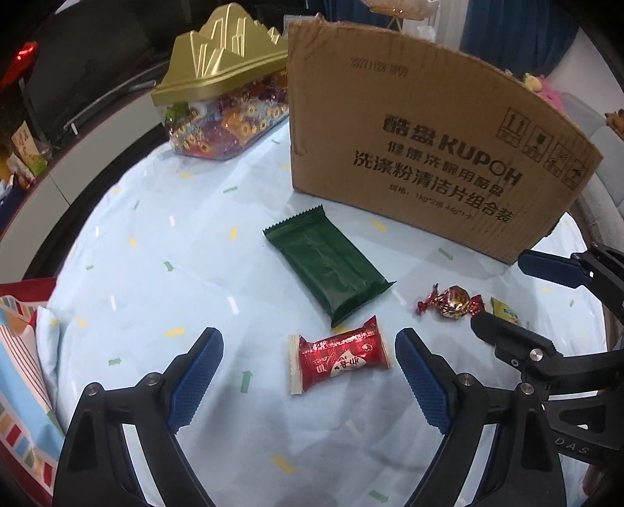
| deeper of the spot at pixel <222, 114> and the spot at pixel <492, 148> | The spot at pixel <222, 114> |
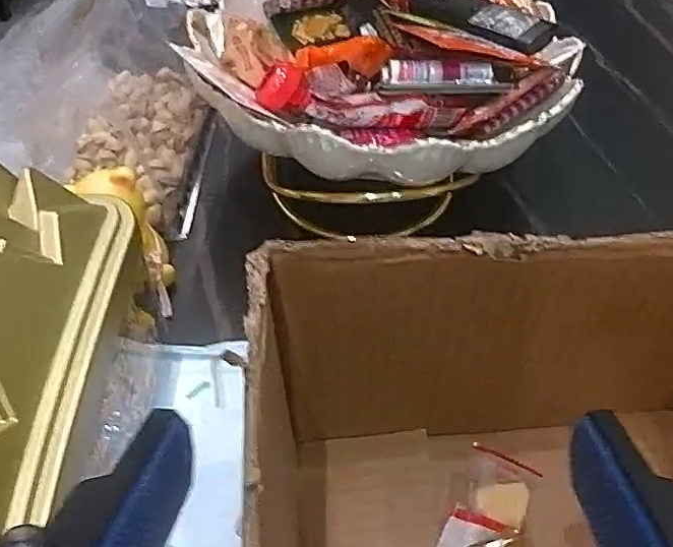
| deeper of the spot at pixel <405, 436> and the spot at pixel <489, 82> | The spot at pixel <489, 82> |
